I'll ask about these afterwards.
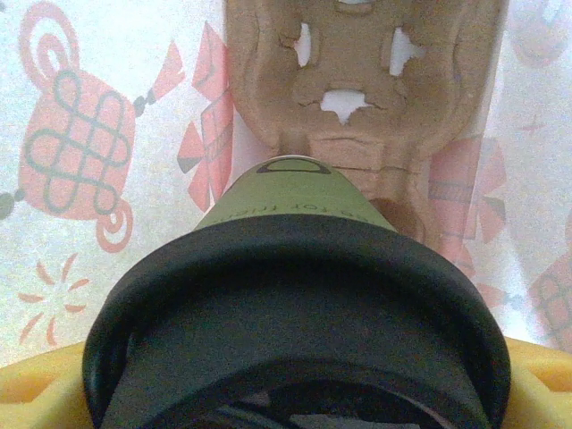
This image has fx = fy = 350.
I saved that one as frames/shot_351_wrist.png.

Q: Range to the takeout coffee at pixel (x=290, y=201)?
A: About 0.077 m.
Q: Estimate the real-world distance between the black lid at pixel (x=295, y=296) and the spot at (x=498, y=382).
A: About 0.042 m.
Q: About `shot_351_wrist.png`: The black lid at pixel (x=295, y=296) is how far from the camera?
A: About 0.054 m.
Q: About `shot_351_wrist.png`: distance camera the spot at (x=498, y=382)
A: About 0.063 m.
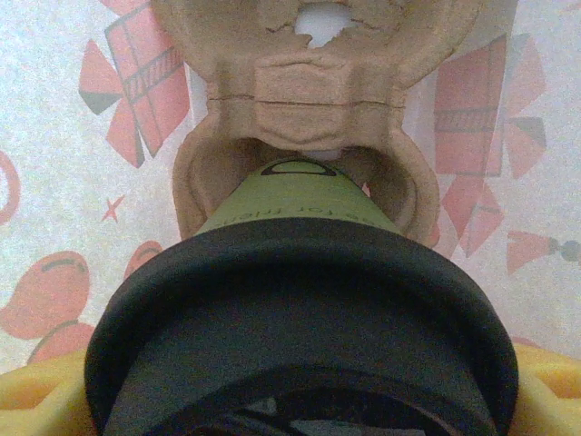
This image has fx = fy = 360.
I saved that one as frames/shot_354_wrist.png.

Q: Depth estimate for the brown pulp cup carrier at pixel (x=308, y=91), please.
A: About 0.110 m.
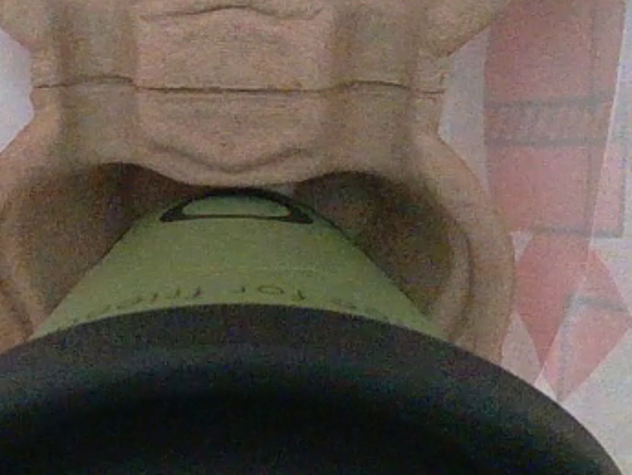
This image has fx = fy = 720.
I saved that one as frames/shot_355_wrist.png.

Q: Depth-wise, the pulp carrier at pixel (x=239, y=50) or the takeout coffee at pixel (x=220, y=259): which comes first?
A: The takeout coffee.
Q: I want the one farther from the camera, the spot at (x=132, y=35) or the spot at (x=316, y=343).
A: The spot at (x=132, y=35).
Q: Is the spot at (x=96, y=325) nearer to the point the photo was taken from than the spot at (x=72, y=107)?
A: Yes.
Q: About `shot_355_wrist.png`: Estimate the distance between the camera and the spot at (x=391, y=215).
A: About 0.138 m.
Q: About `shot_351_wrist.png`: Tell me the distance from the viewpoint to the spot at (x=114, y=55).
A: About 0.185 m.
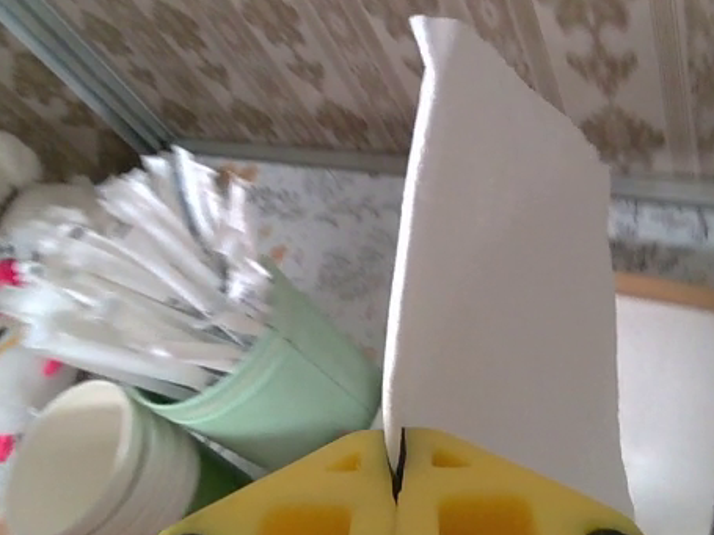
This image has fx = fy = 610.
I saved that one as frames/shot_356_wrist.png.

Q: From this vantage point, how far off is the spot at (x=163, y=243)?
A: About 0.348 m.
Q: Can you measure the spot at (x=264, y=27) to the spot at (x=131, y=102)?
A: About 0.341 m.
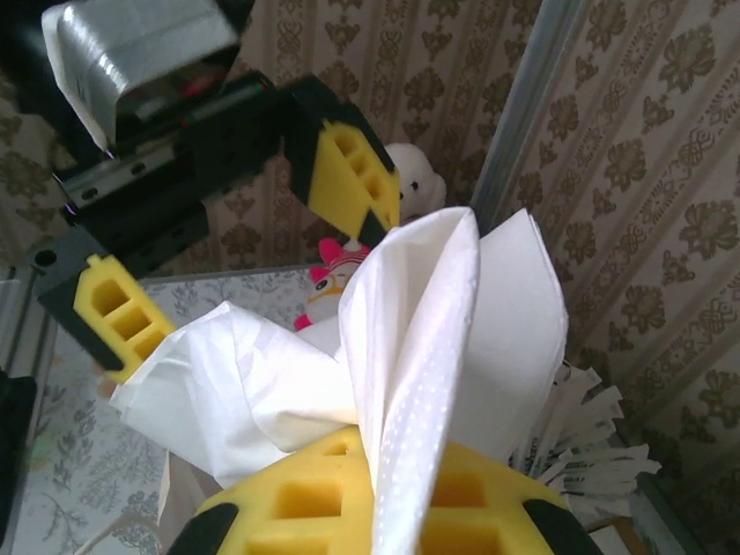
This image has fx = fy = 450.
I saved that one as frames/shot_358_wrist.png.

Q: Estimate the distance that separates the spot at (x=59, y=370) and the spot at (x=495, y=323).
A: About 0.620 m.
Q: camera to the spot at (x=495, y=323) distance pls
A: About 0.150 m.
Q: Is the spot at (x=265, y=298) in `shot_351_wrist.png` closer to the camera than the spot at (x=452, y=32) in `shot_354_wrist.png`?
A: Yes.
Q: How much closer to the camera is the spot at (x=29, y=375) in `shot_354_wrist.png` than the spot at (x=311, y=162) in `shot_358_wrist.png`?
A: 0.152 m.
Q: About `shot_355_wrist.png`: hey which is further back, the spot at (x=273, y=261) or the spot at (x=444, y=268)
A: The spot at (x=444, y=268).
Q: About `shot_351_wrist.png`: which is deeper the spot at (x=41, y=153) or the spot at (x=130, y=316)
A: The spot at (x=41, y=153).
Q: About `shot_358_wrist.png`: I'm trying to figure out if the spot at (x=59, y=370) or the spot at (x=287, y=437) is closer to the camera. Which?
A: The spot at (x=287, y=437).
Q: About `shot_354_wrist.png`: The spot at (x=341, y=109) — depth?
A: About 0.112 m.
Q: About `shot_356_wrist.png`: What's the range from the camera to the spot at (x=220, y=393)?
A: About 0.329 m.
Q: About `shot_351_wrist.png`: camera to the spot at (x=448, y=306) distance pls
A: About 0.060 m.
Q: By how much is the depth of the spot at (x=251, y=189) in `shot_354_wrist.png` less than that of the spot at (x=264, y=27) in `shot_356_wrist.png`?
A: 0.456 m.
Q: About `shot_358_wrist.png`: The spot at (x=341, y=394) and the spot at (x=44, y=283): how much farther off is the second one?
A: About 0.052 m.
